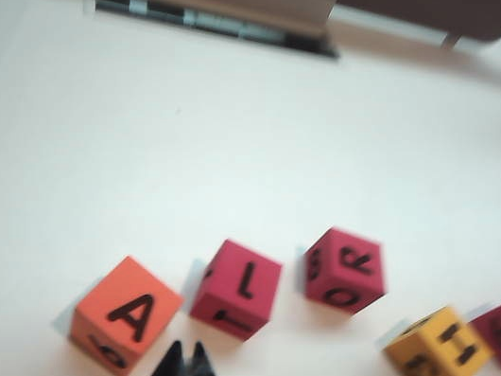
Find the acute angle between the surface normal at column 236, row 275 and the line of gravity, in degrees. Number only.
1

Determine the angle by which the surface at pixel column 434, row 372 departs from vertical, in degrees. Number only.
2

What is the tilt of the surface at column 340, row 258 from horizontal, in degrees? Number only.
2

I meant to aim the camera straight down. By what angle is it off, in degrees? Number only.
44

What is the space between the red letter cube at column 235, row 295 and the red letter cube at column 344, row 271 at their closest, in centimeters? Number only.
4.6

